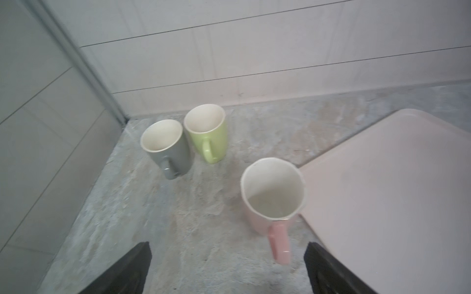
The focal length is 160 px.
How far off is the cream ceramic mug at <272, 180> from whoever took this picture? I need it in cm. No need to be exact.
26
my fingertips and the grey mug at <164, 140>: how far apart? I need it in cm. No need to be exact.
30
Looking down the gripper's axis, how far ahead of the tips is the green ceramic mug at <205, 124>? I need it in cm. No need to be exact.
29
I'm aiming for the cream ceramic mug at <272, 180>: left or right from here?
right
